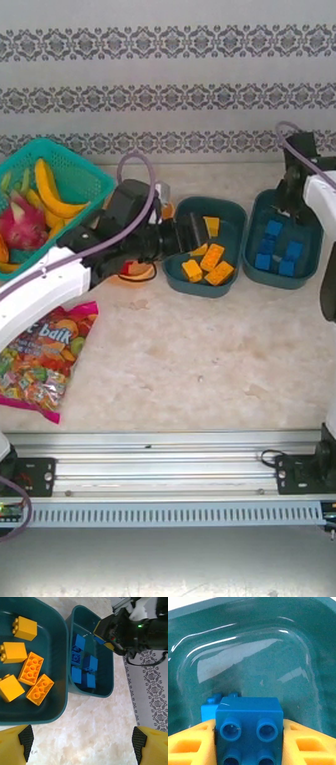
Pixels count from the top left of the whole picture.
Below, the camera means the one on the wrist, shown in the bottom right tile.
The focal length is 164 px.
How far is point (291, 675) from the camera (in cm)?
16.1
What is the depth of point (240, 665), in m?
0.165
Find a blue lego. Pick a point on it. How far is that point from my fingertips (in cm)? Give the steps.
Where the fingertips would meet: at (249, 728), depth ~ 9.3 cm
Blue lego: at (249, 720), depth ~ 7.5 cm
Forward = object depth - fingertip depth = 7.5 - 9.3 = -1.8 cm
Right of the fingertips ~ 0.0 cm
Down from the fingertips ~ -1.1 cm
Total distance = sqrt(forward**2 + right**2 + down**2) = sqrt((-1.8)**2 + 0.0**2 + (-1.1)**2) = 2.1 cm
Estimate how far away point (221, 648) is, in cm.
16.4
